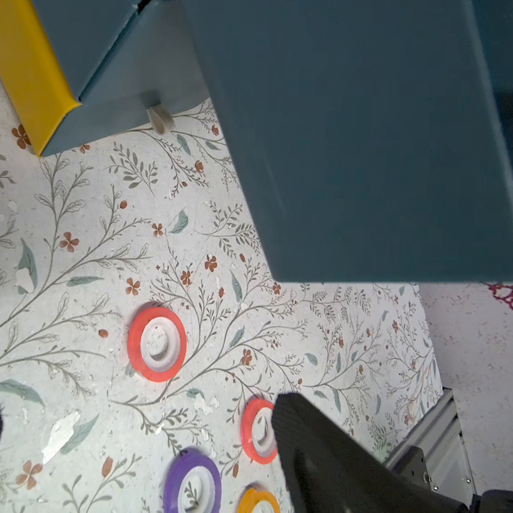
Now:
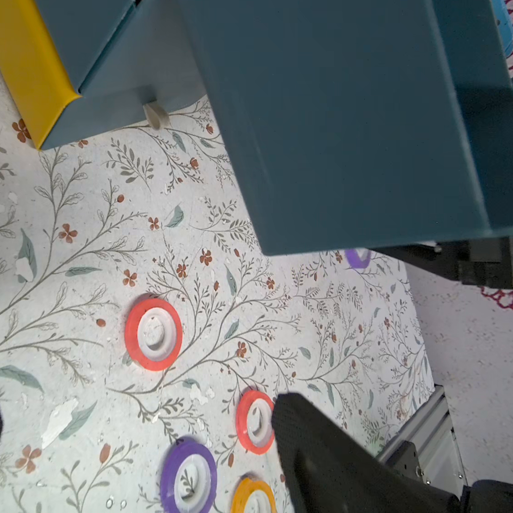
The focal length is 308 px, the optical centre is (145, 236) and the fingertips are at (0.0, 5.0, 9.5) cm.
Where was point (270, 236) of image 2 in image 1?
[282, 264]
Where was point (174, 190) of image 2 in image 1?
[179, 194]
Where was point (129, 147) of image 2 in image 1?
[132, 151]
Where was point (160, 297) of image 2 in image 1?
[163, 306]
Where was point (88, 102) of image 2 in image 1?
[89, 109]
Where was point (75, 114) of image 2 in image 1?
[76, 121]
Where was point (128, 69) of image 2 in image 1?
[131, 76]
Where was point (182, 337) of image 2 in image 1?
[186, 346]
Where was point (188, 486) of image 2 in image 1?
[192, 498]
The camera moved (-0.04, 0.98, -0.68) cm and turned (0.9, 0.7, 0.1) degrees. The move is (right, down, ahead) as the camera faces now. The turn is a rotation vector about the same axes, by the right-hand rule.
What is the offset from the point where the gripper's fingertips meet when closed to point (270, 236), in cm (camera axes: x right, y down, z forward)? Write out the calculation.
Same point in image 1: (282, 264)
Lens distortion: small
Corrected for the turn = (282, 264) rotated by (-0.9, -0.7, -0.1) degrees = (278, 268)
Parallax in y = 268 - 236 = 32 px
Pixels from centre = 268 - 236 = 32 px
Depth = (focal length * move down - pixels from centre * move ahead) / parallax = (308 * 0.98 - 32 * (-0.68)) / 32 = (301.84 - (-21.76)) / 32 = 323.6 / 32 = 10.1 cm
Right of the camera = (x - centre x) * depth / focal length = (270 - 145) * 10.1 / 308 = 4.1 cm
Down from the camera = (y - centre y) * depth / focal length = (236 - 236) * 10.1 / 308 = 0.0 cm
From the fingertips = (right, down, depth) - fingertips = (4.1, 0.0, 10.1) - (0.0, 5.0, 9.5) = (4.1, -5.0, 0.6) cm
Between the fingers? no
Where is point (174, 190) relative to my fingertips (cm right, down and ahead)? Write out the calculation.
Same point in image 1: (179, 194)
Lens distortion: small
Corrected for the turn = (179, 194) rotated by (-0.9, -0.7, -0.1) degrees = (175, 199)
Parallax in y = 199 - 190 = 9 px, too small to triangulate
Estimated depth ~ 29.8 cm
Right of the camera ~ 2.9 cm
Down from the camera ~ -4.2 cm
From the fingertips = (right, down, depth) - fingertips = (2.9, -4.2, 29.8) - (0.0, 5.0, 9.5) = (2.9, -9.2, 20.3) cm
Between the fingers? no
